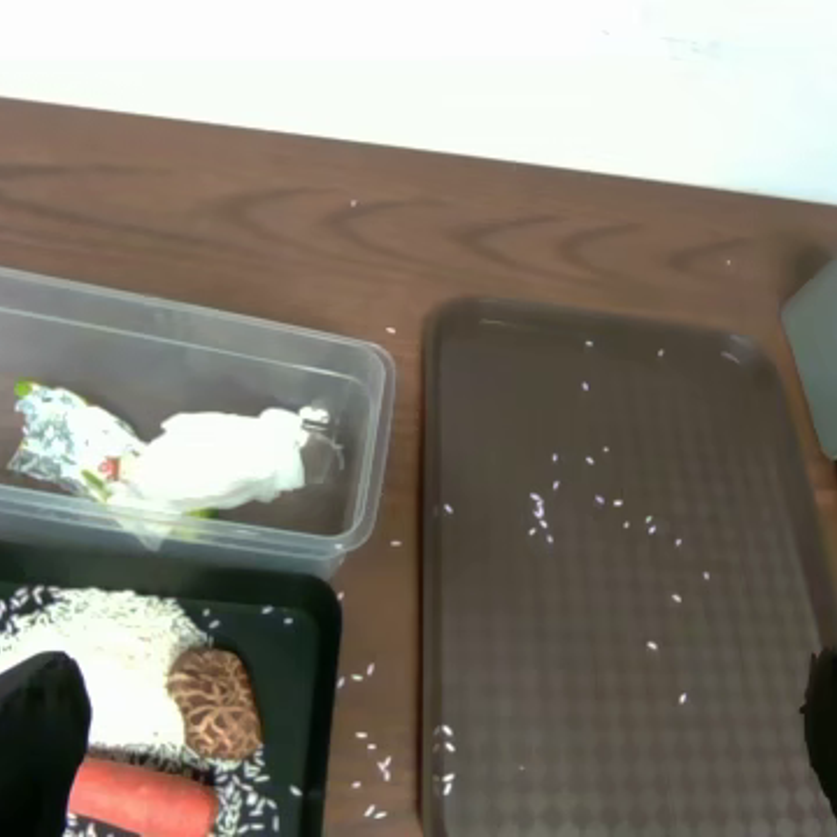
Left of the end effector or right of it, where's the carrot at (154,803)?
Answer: left
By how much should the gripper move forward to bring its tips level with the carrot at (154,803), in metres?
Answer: 0.17
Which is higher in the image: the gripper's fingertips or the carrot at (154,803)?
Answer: the gripper's fingertips
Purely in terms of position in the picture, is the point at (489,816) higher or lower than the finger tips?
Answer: lower
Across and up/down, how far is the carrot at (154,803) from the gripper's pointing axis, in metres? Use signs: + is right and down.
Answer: (-0.14, 0.25)
